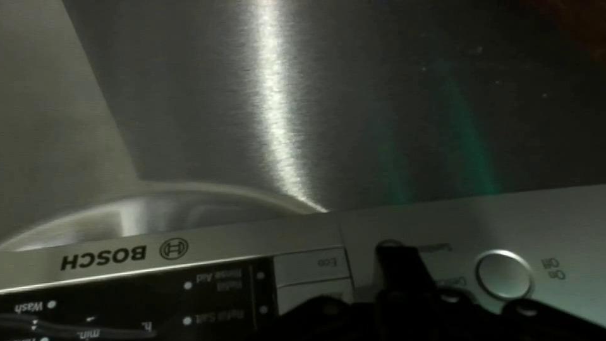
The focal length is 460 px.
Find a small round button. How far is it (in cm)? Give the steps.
Pixel: (502, 271)
Edge pixels: (476, 275), (530, 275)
Span in pixels = 530 - 476 = 54 px
True span ≈ 2.1 cm
Depth = focal length × true span / span in pixels = 460 × 2.1 / 54 = 17.9 cm
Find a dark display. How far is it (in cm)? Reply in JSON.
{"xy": [92, 337], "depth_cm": 17.0}
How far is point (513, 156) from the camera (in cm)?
25.0
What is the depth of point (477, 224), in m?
0.197
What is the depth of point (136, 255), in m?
0.189
